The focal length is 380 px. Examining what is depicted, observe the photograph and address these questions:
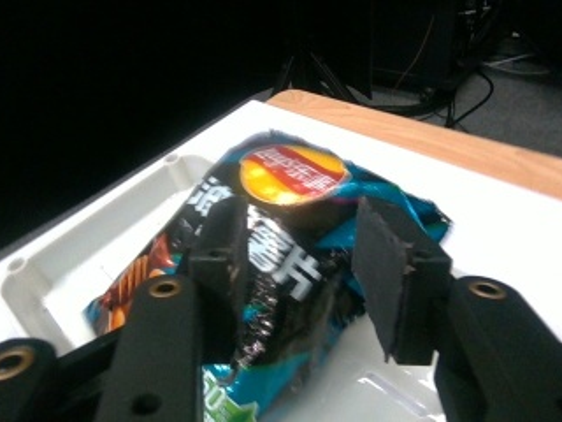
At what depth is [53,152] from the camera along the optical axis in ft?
3.122

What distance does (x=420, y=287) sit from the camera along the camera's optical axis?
0.075 m

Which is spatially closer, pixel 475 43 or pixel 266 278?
pixel 266 278

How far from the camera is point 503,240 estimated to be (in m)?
0.290

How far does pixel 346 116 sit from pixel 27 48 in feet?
2.556

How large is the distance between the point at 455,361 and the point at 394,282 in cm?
1.9

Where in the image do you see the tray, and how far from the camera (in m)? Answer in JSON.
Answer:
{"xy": [51, 282], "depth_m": 0.318}

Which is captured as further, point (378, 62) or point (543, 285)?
point (378, 62)

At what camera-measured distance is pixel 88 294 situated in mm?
310

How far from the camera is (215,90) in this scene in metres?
1.261

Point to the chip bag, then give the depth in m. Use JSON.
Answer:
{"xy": [288, 176], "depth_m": 0.208}

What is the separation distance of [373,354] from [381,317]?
0.571 ft

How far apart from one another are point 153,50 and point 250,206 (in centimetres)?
101.4

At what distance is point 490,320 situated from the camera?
64mm

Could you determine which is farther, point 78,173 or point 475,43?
point 475,43

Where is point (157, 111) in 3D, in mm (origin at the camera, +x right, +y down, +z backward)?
(-373, -299, -1129)

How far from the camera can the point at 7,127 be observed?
2.810 feet

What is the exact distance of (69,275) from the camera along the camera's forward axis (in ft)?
1.070

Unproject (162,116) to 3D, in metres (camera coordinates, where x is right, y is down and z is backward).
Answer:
(-0.364, -0.288, -1.150)
